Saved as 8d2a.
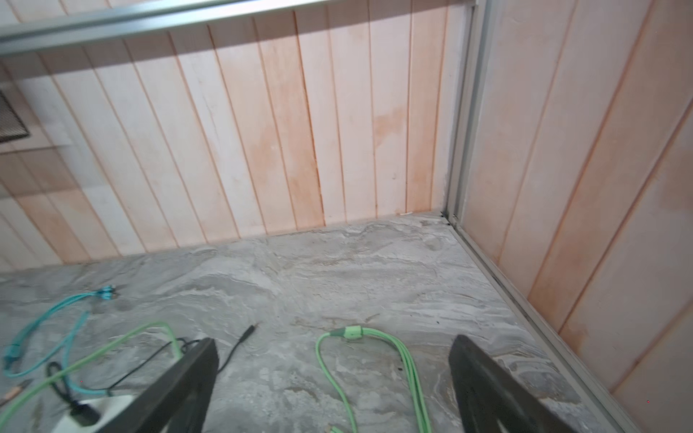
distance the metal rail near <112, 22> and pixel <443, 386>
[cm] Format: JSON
{"estimate_cm": 62.5}

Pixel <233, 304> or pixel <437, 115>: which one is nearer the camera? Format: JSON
{"estimate": "pixel <233, 304>"}

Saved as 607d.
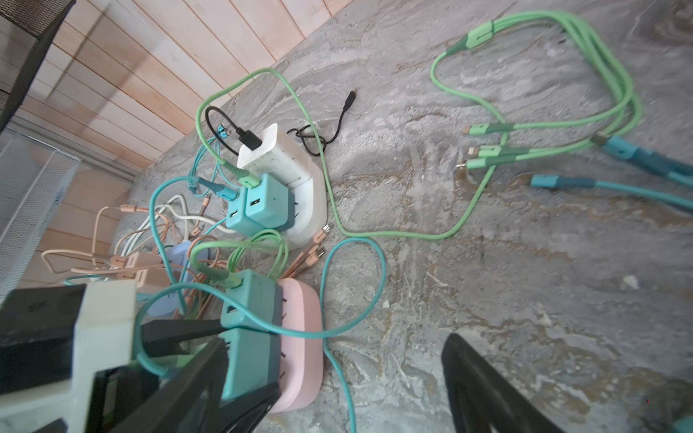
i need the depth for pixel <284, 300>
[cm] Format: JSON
{"estimate_cm": 22.2}

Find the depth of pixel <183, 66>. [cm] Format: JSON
{"estimate_cm": 53.1}

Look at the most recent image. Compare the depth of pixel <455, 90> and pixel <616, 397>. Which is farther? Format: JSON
{"estimate": "pixel <455, 90>"}

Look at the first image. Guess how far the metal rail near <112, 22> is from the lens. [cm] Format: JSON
{"estimate_cm": 35.6}

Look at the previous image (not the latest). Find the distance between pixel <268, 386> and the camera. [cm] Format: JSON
{"estimate_cm": 27.8}

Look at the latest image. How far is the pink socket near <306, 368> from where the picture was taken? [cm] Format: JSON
{"estimate_cm": 18.8}

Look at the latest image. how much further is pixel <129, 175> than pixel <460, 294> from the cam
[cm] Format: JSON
{"estimate_cm": 62.1}

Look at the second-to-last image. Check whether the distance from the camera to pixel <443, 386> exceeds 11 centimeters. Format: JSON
{"estimate": true}

